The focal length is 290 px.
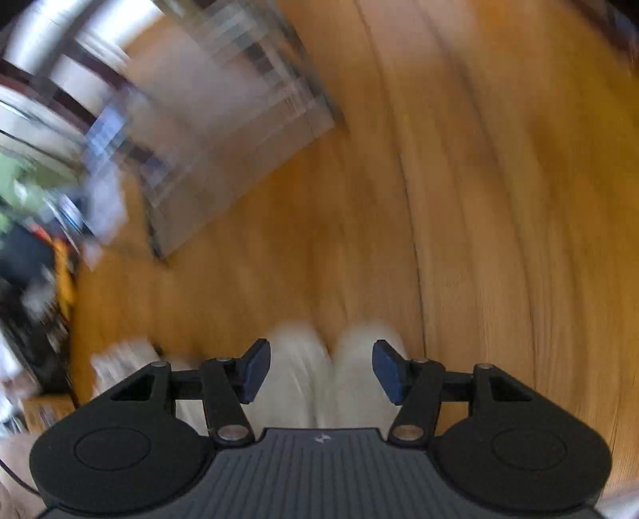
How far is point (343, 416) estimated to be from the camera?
11.77 inches

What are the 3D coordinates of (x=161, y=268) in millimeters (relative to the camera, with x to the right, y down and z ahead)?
(-291, -14, 496)

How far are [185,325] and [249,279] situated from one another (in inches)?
5.85

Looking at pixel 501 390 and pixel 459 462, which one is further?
pixel 501 390

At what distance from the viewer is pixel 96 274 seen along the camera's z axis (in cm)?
62.3

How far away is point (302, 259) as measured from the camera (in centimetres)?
38.3

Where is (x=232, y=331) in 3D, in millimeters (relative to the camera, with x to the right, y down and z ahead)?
(-122, 79, 403)

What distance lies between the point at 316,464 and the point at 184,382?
51mm

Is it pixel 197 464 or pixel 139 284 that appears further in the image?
pixel 139 284

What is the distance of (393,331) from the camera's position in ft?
1.031

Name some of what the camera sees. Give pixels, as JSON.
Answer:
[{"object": "rack", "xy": [224, 139]}]

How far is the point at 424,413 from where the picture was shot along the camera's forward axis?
0.208 feet

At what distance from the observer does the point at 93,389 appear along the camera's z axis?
1.843 ft

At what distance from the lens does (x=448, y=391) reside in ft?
0.263

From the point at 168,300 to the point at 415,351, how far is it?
40.5 cm

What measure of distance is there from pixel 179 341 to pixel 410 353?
359mm

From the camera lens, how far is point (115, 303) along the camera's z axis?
556mm

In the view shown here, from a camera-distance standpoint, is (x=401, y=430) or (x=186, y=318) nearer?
(x=401, y=430)
